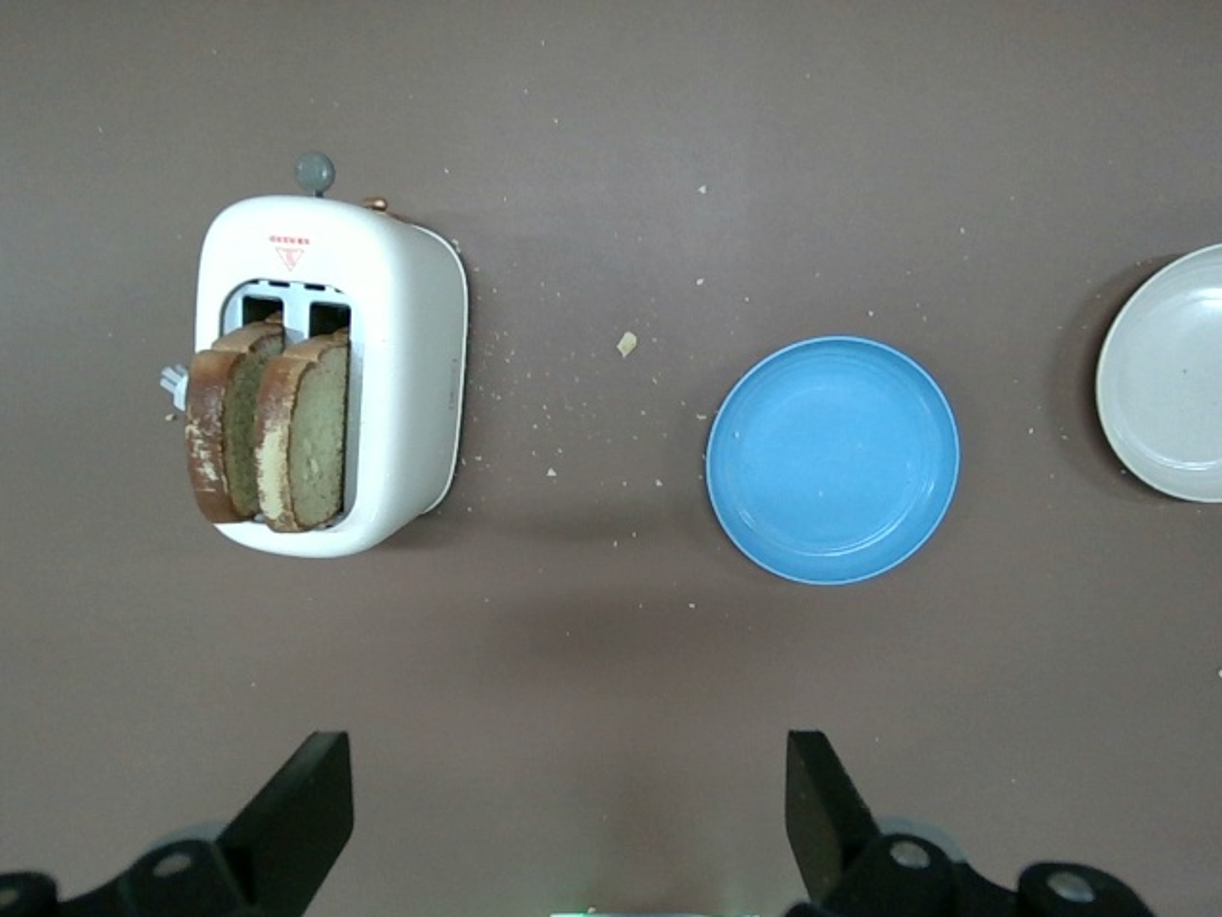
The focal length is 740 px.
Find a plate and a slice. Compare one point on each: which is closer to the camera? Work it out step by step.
Plate: pixel (833, 440), depth ≈ 59.4 cm
Slice: pixel (226, 371), depth ≈ 38.5 cm
Comparison: 38.5 < 59.4
Closer: slice
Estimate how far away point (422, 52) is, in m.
0.560
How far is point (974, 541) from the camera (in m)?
0.608
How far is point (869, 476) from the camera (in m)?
0.597
